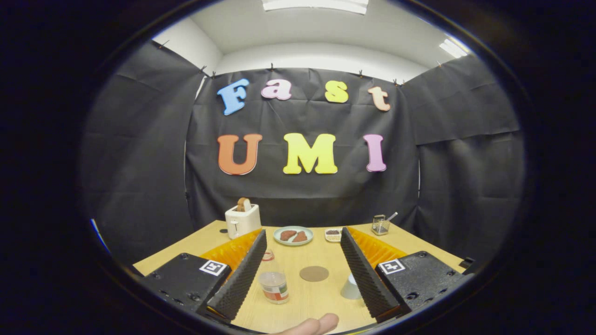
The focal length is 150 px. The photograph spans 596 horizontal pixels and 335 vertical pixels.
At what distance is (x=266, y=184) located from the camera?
0.923 m

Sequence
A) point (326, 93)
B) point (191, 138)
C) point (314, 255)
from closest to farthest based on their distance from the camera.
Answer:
point (314, 255)
point (191, 138)
point (326, 93)

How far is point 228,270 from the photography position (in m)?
0.063

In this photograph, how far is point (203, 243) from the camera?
52.6cm

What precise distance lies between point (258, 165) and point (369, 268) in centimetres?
93.2

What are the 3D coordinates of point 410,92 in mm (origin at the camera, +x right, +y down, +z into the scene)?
(1024, -881, 963)

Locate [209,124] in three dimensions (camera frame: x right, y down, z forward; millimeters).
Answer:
(-692, -416, 927)

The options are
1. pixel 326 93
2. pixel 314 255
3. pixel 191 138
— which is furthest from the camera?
pixel 326 93

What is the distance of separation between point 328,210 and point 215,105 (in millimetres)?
1220

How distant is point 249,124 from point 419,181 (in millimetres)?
1390

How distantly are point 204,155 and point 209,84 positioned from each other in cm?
78.8

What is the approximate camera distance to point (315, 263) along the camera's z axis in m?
0.454

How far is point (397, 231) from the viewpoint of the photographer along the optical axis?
2.154 feet

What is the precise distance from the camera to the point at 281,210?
2.982 ft

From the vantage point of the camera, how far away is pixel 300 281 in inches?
13.59

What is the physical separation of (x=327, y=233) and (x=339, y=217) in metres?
0.263

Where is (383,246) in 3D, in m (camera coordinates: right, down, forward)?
(0.062, 0.065, 0.092)

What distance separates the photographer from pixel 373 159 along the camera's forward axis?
98.2 cm

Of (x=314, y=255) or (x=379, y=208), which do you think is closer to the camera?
(x=314, y=255)

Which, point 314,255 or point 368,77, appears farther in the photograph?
point 368,77

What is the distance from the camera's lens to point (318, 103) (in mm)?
997

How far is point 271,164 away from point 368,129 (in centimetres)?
74.0

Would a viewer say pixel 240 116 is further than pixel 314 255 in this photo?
Yes
